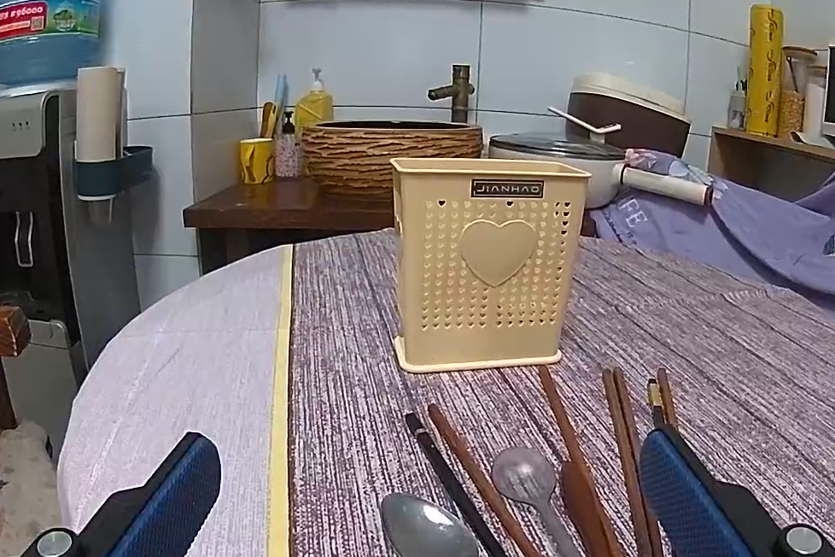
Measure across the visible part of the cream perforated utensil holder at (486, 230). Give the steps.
True size ≈ 13.2 cm
Edges: (398, 265), (573, 263)
Apparent size = √((573 - 398)² + (265 - 263)²) = 175 px
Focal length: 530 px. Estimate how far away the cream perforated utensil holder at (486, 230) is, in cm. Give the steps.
Depth = focal length × true size / apparent size = 530 × 13.2 / 175 = 40.0 cm
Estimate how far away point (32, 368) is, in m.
0.801
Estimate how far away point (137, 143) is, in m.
0.949
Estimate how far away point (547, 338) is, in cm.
41.1
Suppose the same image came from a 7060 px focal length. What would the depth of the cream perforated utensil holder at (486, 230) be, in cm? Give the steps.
Depth = focal length × true size / apparent size = 7060 × 13.2 / 175 = 532.5 cm
